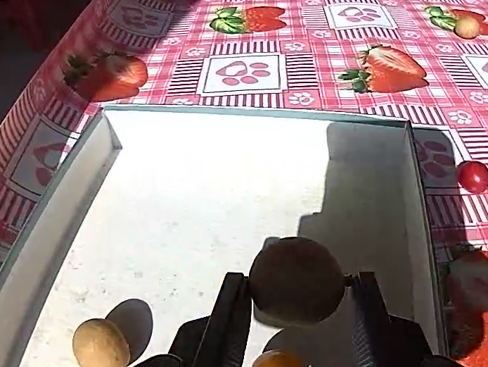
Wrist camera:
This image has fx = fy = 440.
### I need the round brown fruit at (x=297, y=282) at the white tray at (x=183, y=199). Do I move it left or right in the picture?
left

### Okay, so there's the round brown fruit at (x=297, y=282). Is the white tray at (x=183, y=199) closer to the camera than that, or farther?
farther

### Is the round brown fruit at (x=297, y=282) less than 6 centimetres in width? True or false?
true

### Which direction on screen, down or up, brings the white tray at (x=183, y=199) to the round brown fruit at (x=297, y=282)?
down

